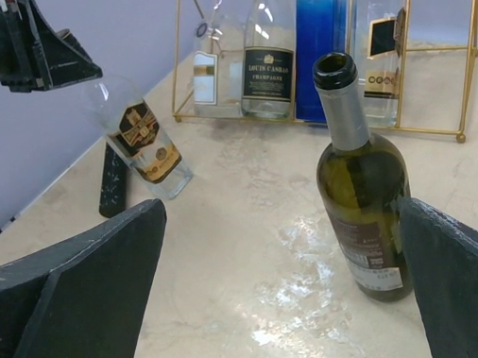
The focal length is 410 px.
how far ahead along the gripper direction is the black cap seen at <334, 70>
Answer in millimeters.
144
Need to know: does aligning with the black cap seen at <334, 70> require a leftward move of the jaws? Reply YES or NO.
NO.
